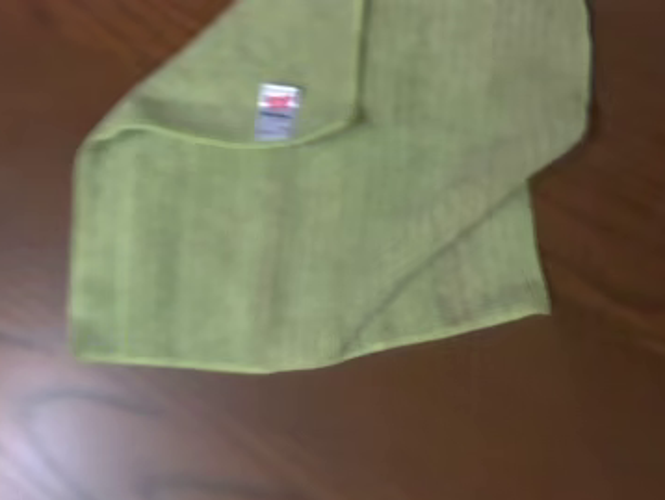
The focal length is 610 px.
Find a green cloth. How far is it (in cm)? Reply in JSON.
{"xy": [314, 250], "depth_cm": 36.7}
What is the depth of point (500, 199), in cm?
35.5
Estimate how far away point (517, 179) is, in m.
0.35
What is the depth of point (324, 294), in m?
0.37
